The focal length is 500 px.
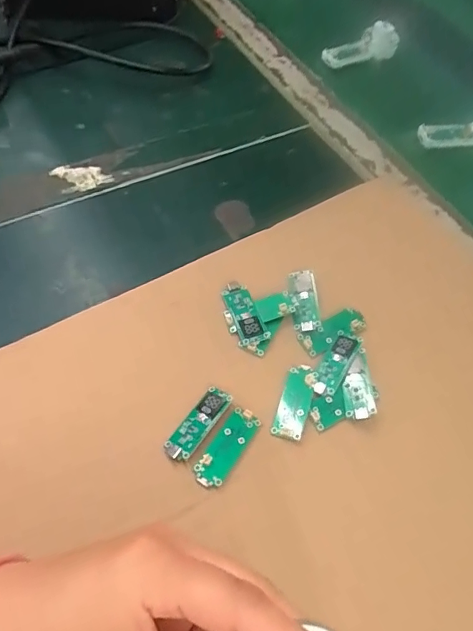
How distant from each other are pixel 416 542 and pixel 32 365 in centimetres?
26.4

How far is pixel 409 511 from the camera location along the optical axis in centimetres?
31.0

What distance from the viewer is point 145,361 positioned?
0.33 meters

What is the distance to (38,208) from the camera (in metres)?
0.39

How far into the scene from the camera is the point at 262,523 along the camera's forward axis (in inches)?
11.19

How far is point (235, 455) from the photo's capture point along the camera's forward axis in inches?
11.63

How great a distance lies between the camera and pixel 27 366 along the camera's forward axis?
1.044ft

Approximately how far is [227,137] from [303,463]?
11.91 inches

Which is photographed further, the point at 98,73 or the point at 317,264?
the point at 98,73

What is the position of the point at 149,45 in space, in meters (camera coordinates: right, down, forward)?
(-0.090, -0.279, 0.514)

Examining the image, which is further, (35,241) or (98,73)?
(98,73)

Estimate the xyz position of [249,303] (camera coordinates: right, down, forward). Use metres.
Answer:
(0.009, -0.008, 0.349)

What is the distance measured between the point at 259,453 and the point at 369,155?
29.9cm

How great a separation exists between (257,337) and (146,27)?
1.253 ft

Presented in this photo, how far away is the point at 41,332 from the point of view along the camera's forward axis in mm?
334

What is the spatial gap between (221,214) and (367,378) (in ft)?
0.59

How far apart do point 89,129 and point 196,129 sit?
0.10m

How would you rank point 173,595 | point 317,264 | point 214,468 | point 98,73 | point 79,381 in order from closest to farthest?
1. point 173,595
2. point 214,468
3. point 79,381
4. point 317,264
5. point 98,73

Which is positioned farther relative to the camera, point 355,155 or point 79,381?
point 355,155

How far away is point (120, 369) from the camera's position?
32.6cm

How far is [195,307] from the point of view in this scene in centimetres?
35.2

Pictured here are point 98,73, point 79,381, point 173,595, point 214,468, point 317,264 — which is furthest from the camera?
point 98,73

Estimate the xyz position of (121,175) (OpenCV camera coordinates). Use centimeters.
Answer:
(-9.8, -11.8, 42.0)
